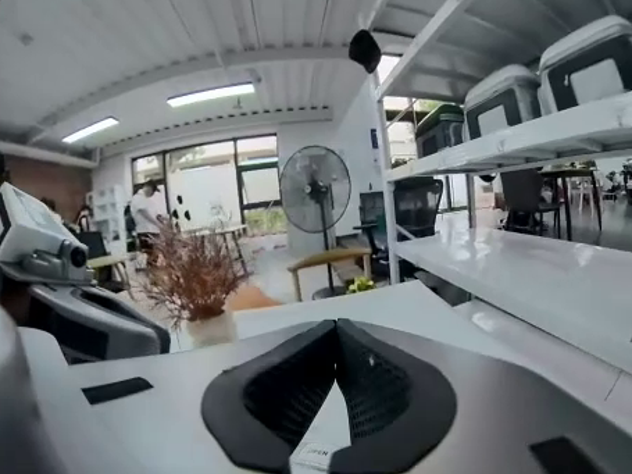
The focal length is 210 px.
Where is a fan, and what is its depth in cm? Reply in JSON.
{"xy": [316, 182], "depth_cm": 194.7}
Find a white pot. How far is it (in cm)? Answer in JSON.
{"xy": [217, 331], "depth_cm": 33.0}
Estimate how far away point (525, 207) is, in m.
1.340
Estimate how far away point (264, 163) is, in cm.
427.8
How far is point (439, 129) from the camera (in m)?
0.786
